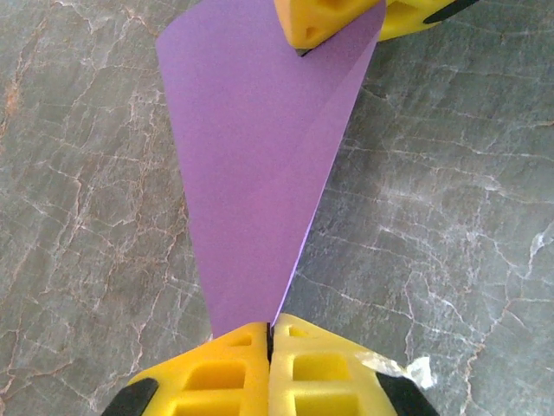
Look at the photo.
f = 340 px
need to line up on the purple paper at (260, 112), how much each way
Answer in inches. 0 in to the left, 2 in up.
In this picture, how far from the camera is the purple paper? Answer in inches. Approx. 5 in.
